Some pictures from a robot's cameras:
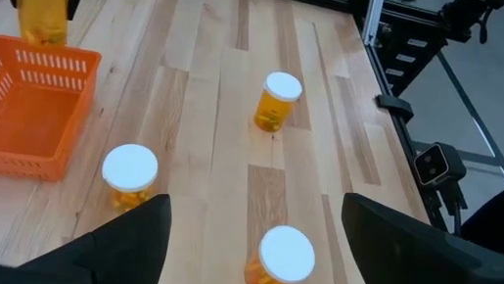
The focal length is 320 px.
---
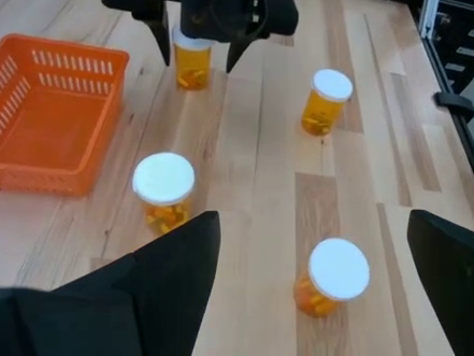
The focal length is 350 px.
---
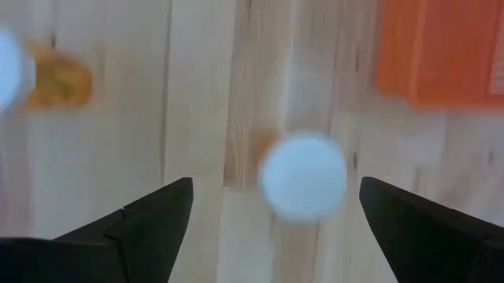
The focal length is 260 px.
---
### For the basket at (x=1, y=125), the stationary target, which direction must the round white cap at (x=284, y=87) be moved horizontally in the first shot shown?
left

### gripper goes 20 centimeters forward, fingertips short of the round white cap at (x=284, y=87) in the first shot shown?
Yep

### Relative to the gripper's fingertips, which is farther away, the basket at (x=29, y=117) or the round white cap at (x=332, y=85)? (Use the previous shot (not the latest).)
basket

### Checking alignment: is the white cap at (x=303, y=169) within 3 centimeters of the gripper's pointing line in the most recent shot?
Yep

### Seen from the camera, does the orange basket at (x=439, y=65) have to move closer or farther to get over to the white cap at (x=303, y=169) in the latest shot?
closer

